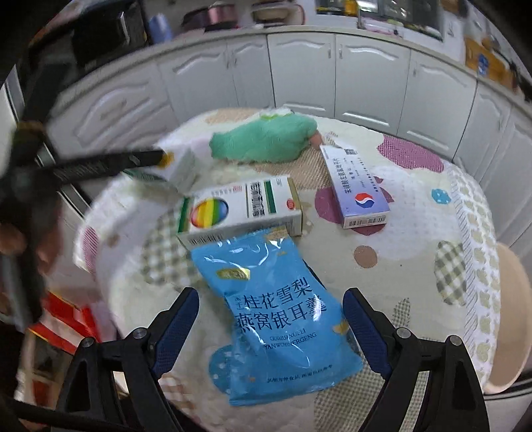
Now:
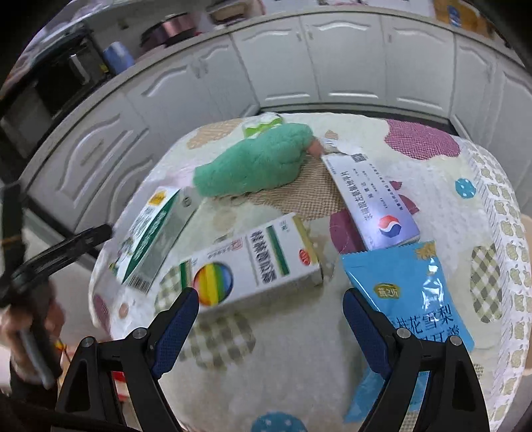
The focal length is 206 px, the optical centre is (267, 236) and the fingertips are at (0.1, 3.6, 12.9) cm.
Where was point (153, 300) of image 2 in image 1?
[147, 233]
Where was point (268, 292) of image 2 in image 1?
[255, 226]
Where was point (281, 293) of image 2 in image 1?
[266, 231]
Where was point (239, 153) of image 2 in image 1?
[253, 127]
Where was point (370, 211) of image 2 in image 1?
[350, 187]
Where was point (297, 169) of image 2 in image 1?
[297, 151]
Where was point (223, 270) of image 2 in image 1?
[221, 204]
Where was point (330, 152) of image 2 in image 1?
[328, 143]
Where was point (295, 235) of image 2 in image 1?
[287, 189]
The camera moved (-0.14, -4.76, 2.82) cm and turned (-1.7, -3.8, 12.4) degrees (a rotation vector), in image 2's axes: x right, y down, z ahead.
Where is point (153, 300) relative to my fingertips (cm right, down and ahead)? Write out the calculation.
Match in image 1: (147, 233)
Lens distortion: too large to triangulate
Depth by eye ≈ 18.0 cm
Right of the camera ≈ -11.7 cm
Down from the camera ≈ 6.6 cm
From the fingertips = (right, down, depth) − fingertips = (-11.7, 6.6, 18.0) − (0.1, 3.6, 12.9) = (-11.8, 3.0, 5.1) cm
If I closed now, would that point be between the fingertips? no
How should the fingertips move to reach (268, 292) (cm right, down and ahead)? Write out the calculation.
Match in image 1: (255, 226)
Lens distortion: small
With the camera's turn undone = (255, 226) rotated by (1.7, 3.8, -12.4) degrees = (266, 221)
Parallax in y = 221 − 292 = -71 px
Pixels from centre = 221 − 236 = -15 px
Depth = (focal length × move down − pixels from centre × move ahead) ÷ parallax = (206 × (-4.76) − (-15) × 2.82) ÷ (-71) = (-980.56 − (-42.3)) ÷ (-71) = -938.26 ÷ (-71) = 13.2 cm
Right of the camera = (x − centre x) × depth ÷ focal length = (268 − 267) × 13.2 ÷ 206 = 0.1 cm
Down from the camera = (y − centre y) × depth ÷ focal length = (292 − 236) × 13.2 ÷ 206 = 3.6 cm
From the fingertips = (right, down, depth) − fingertips = (0.1, 3.6, 13.2) − (0.1, 3.6, 12.9) = (0.0, 0.0, 0.3) cm
If I closed now, would that point be between the fingertips? yes
